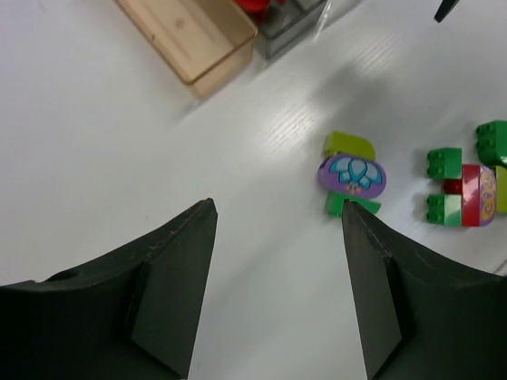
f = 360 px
(1) What's the fingertip-to-target distance if the target is the green brick at (x=494, y=144)? Answer in centimeters.
Solution: approximately 31.0 centimeters
(2) from the fingertips, is the tan container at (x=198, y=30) under 50 centimeters away
Yes or no?
Solution: yes
(3) How far forward, along the gripper's axis, is the small green lego at (x=444, y=212) from the tips of the jaws? Answer in centimeters.
Solution: approximately 10.6 centimeters
(4) Would you need to slide right to line up with the small green lego at (x=444, y=212)? Yes or no?
Solution: yes
